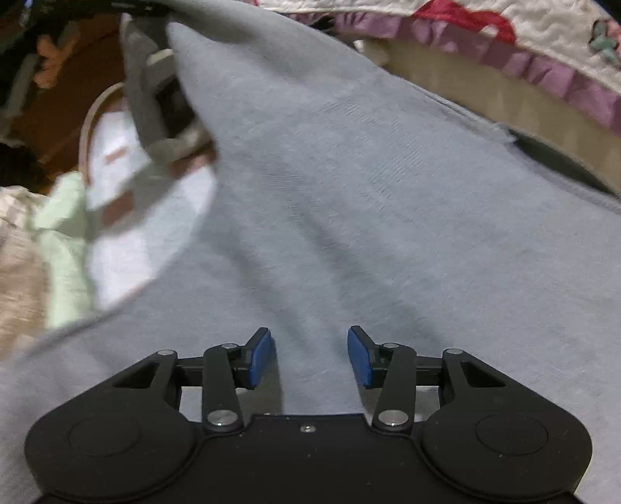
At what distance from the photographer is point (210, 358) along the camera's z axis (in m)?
0.089

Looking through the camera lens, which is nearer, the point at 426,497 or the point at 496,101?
the point at 426,497

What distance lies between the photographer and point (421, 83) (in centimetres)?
38.5

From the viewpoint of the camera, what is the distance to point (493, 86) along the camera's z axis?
26.9cm

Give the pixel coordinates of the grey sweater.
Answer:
(349,175)

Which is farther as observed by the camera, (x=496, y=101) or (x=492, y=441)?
(x=496, y=101)

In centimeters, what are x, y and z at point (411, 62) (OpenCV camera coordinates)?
(16.9, -33.2, 35.5)

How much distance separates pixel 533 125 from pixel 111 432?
46.2 cm

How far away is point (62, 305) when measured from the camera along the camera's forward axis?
179mm

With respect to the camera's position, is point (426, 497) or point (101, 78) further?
point (101, 78)

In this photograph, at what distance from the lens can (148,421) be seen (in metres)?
0.049

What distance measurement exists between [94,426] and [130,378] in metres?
0.030

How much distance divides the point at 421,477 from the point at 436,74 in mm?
491

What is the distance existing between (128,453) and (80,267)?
0.869 ft

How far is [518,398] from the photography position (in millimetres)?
52

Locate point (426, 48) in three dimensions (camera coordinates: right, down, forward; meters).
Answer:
(0.181, -0.334, 0.313)

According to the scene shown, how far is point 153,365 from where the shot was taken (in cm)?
8.1

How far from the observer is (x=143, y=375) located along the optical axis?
0.075m
